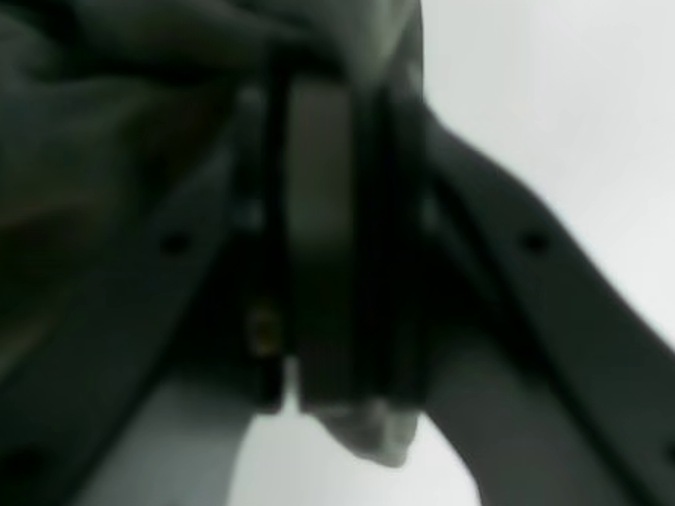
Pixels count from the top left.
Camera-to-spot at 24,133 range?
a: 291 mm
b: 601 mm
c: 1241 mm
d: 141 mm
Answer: d
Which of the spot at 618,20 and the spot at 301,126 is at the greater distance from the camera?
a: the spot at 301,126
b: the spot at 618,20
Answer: b
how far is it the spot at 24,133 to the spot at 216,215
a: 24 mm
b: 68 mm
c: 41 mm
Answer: b
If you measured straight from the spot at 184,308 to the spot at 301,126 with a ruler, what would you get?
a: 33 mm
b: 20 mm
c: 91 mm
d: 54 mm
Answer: a
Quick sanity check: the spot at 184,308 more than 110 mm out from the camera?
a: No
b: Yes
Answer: a
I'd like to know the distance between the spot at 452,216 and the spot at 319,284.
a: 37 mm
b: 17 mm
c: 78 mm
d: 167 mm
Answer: b
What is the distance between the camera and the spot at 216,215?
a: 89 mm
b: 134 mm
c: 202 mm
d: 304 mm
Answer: a
